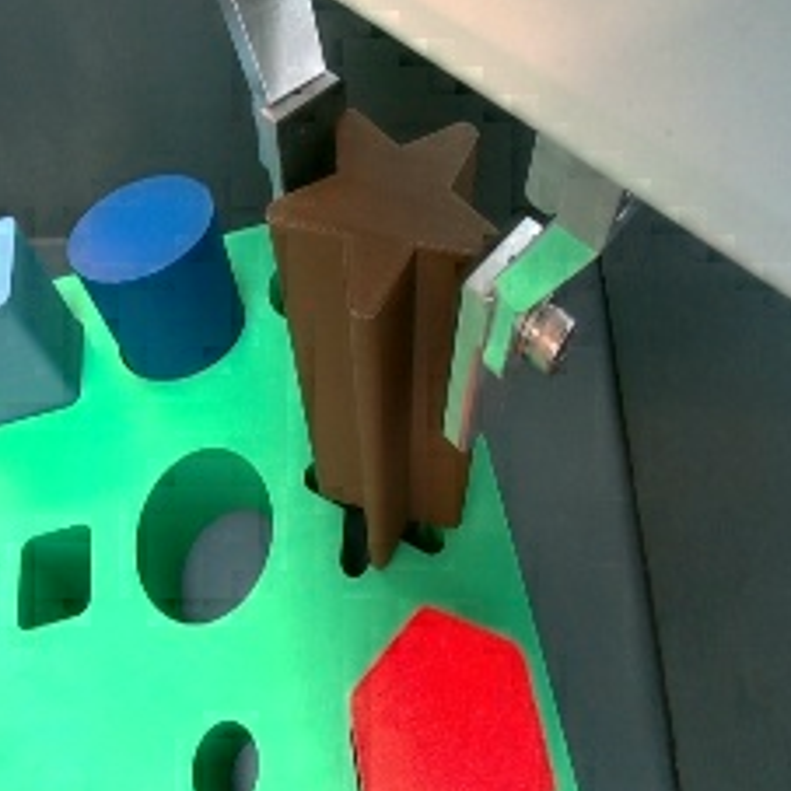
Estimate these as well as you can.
lens-to-board distance ... 18.7cm
width (the dark blue cylinder) ... 4.8cm
the dark blue cylinder near [155, 264] → the red hexagonal peg near [453, 736] length ... 14.8cm
closest between the dark blue cylinder and the red hexagonal peg ... the red hexagonal peg
